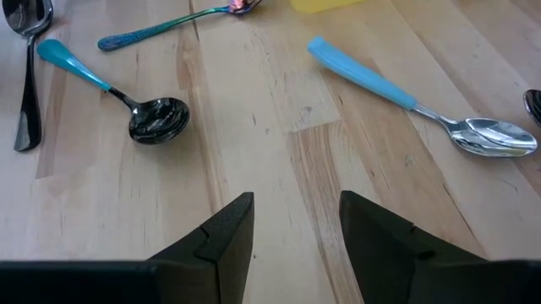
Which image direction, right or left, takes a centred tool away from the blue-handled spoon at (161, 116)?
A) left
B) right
B)
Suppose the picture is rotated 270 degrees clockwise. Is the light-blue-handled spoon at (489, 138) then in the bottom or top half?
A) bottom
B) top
B)
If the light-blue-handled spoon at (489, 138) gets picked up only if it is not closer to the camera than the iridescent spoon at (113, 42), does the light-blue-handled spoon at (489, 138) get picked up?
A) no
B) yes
A)
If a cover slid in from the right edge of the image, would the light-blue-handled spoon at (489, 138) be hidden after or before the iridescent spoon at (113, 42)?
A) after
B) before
B)
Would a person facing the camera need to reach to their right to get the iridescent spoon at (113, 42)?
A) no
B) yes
B)
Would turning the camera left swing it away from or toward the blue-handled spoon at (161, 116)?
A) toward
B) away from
A)
